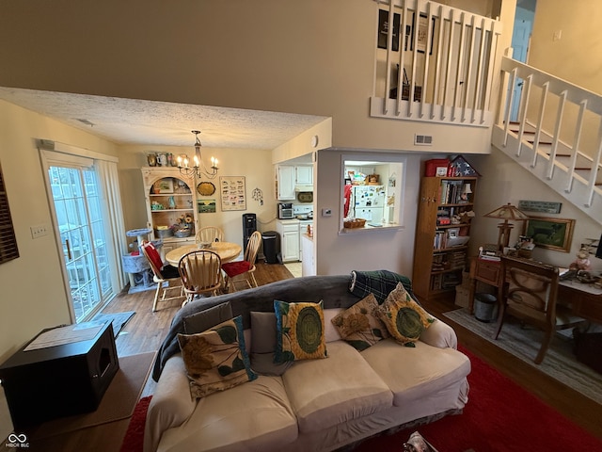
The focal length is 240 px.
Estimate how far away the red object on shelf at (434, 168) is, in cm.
323.6
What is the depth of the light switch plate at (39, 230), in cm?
214.0
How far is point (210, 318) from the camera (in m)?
1.592
